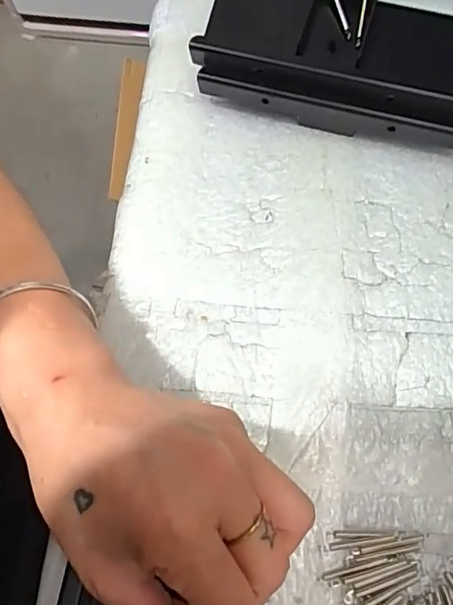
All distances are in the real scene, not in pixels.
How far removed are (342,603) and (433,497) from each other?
67 millimetres

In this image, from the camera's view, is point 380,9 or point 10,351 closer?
point 10,351

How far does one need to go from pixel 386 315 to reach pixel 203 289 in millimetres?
106

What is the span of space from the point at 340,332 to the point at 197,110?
177 millimetres

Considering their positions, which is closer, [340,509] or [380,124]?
[340,509]

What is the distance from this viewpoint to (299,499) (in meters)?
0.190

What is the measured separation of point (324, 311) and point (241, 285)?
50 millimetres

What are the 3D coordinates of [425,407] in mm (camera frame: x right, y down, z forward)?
(105, 55, 257)

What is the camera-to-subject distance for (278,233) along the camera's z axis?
301 millimetres

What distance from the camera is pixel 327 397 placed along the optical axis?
10.29 inches

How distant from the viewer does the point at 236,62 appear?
11.93 inches

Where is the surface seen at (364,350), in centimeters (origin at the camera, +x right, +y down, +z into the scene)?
(7.7, 2.6, 27.2)

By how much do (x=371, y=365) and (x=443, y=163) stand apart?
142 millimetres

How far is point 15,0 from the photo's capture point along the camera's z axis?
1.422 m

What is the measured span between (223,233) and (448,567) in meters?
0.212

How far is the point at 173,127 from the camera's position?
33.2 centimetres

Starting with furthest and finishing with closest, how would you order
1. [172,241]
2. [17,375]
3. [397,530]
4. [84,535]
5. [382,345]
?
[172,241] > [382,345] > [397,530] > [17,375] > [84,535]

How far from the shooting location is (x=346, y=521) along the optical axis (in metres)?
0.239

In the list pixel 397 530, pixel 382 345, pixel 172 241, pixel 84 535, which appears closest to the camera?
pixel 84 535

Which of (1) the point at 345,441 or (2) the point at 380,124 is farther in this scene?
(2) the point at 380,124

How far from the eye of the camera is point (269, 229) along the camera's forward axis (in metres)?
0.304

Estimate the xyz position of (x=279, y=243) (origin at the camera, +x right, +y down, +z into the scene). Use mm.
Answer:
(32, -35, 299)

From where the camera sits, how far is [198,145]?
0.325 meters
